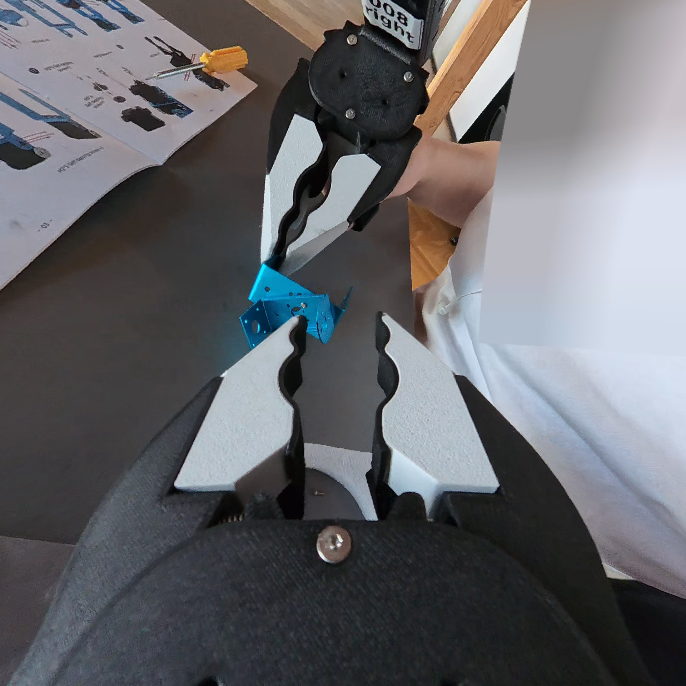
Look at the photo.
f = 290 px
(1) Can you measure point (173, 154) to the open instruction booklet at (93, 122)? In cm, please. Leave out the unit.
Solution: 5.1
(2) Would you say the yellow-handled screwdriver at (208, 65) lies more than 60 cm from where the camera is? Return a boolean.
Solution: False
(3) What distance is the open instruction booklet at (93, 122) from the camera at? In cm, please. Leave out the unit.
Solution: 21.0
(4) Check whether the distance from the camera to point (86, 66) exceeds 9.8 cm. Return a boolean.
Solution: True
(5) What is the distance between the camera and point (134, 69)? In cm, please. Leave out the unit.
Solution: 25.7
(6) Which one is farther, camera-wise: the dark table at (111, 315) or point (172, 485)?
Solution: dark table at (111, 315)
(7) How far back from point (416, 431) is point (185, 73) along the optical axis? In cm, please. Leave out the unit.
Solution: 21.6
